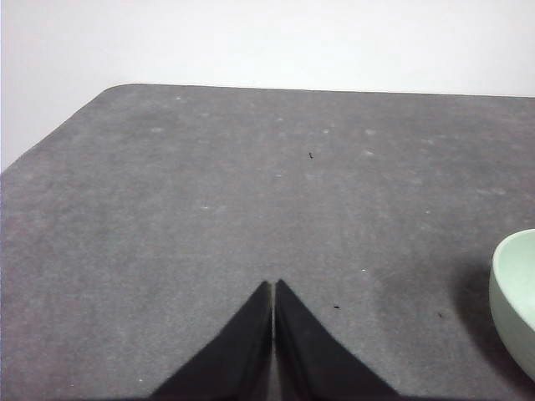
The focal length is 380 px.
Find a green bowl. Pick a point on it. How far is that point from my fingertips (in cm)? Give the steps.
Where the fingertips would meet: at (276, 292), depth ~ 12.3 cm
Green bowl: at (512, 322), depth ~ 21.0 cm
Ahead = object depth - fingertip depth = 21.0 - 12.3 = 8.7 cm
Right of the fingertips ~ 13.0 cm
Down from the fingertips ~ 3.7 cm
Distance = sqrt(ahead**2 + right**2 + down**2) = sqrt(8.7**2 + 13.0**2 + 3.7**2) = 16.1 cm
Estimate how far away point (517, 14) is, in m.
0.634
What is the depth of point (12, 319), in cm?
25.5
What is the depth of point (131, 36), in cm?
65.0
